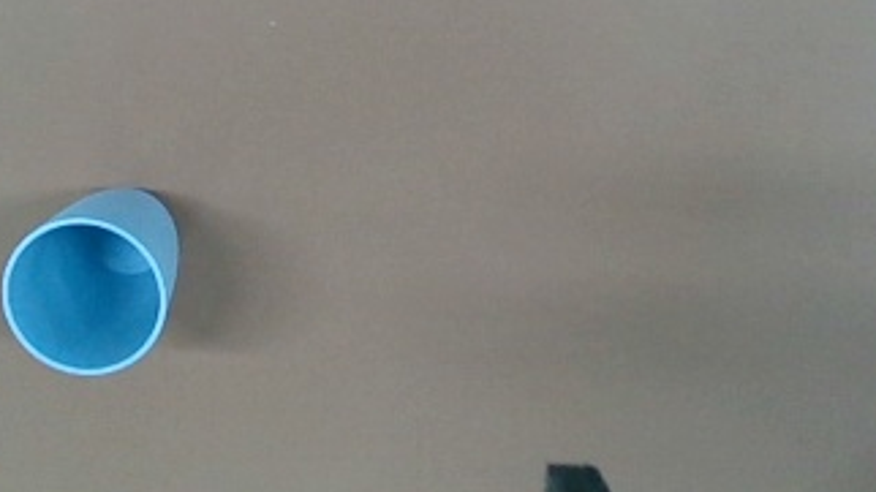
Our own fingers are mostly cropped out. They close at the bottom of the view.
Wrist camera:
From the hand's current position, the light-blue cup at (x=93, y=273) is to the left.
In the pointing direction, the distance still to close between the jaws and the light-blue cup at (x=93, y=273) is 16 inches.
